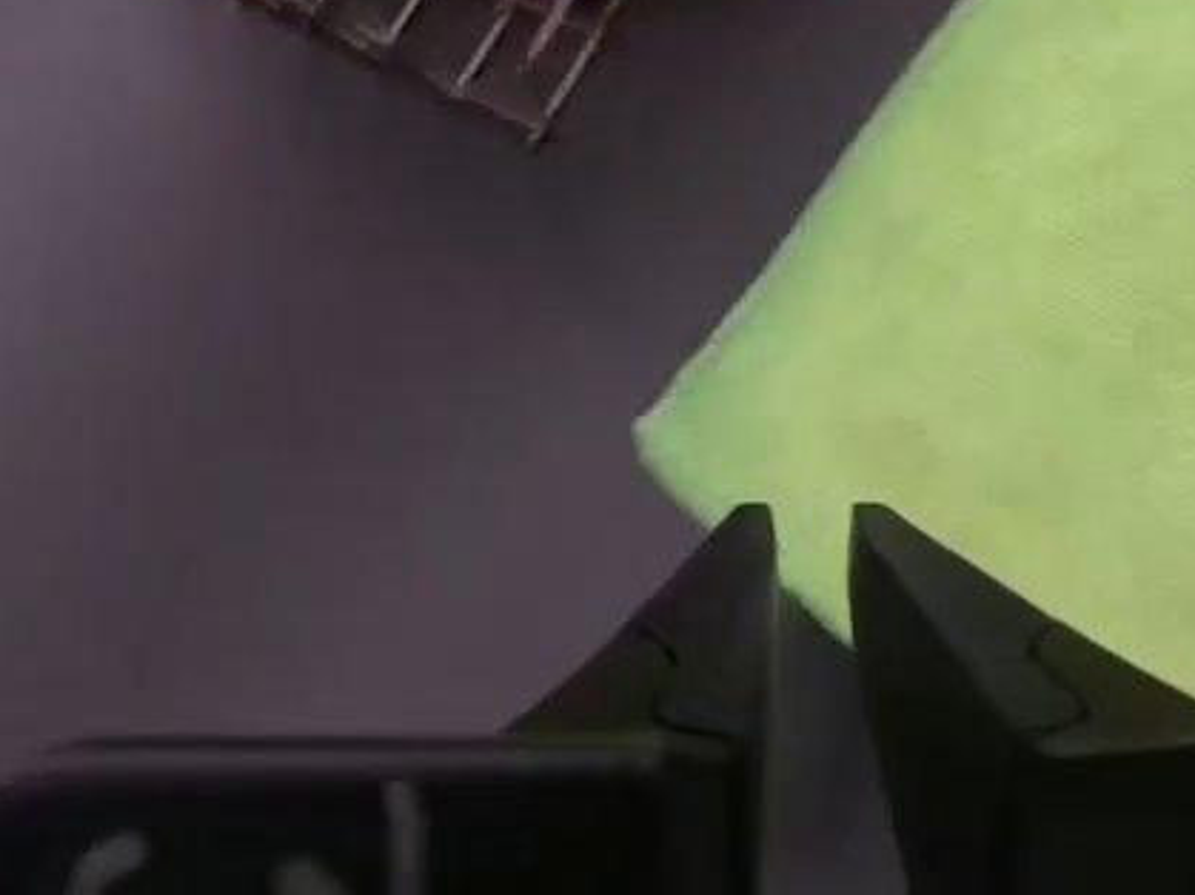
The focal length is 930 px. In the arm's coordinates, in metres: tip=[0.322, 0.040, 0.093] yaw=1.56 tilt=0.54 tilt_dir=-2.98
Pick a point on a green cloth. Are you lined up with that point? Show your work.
Green cloth: pixel (1182, 320)
Going straight down, the gripper lands at: (822, 556)
Offset right in the picture ~ 0.080 m
Offset up in the picture ~ 0.051 m
Picture right, in the arm's axes = (cos(yaw), sin(yaw)) = (cos(1.56), sin(1.56)) = (0.011, 1.000)
Picture up, in the arm's axes = (-sin(yaw), cos(yaw)) = (-1.000, 0.011)
Move = offset right * picture right + offset up * picture up = 0.080 * (0.011, 1.000) + 0.051 * (-1.000, 0.011) = (-0.050, 0.081) m
Target = tip + move = (0.322, 0.040) + (-0.050, 0.081) = (0.272, 0.121) m
Distance to move = sqrt((-0.050)**2 + 0.081**2) = 0.095 m
Lined up (within 0.02 m)? 0.095 >= 0.02, so no
